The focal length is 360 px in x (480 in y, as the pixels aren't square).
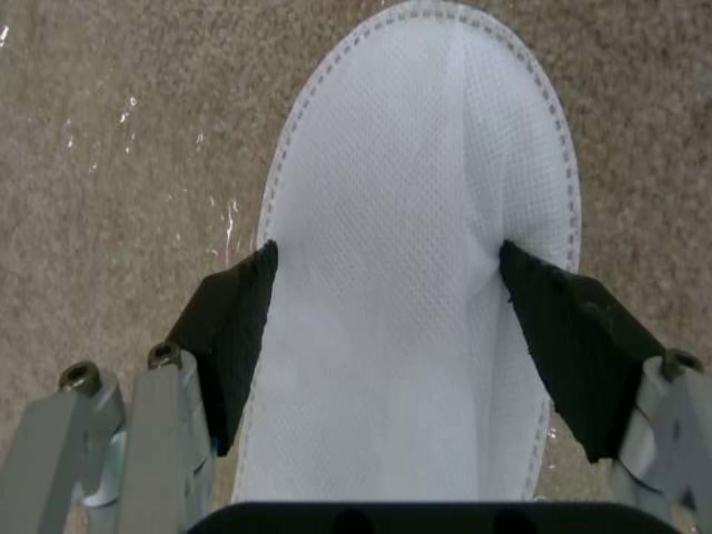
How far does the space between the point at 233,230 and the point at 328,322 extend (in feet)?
0.172

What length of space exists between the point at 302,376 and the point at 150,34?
4.96 inches

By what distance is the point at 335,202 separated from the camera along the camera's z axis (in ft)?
0.489

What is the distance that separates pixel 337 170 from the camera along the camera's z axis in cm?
14.6

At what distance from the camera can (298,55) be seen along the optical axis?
5.70 inches

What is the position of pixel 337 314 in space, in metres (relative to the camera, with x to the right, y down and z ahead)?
(-0.009, 0.015, 0.158)

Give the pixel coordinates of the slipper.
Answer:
[423, 222]

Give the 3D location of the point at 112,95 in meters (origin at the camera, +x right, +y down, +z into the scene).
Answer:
(-0.107, -0.057, 0.157)

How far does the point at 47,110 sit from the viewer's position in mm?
166

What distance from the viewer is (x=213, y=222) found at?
161mm

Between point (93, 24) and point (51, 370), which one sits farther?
point (51, 370)

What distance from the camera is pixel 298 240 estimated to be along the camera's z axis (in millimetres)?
156

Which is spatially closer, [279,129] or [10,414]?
[279,129]

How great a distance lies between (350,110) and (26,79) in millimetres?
154

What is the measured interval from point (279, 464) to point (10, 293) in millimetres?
156

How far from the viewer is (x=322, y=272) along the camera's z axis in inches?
6.17

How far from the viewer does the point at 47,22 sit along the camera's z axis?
0.525 feet
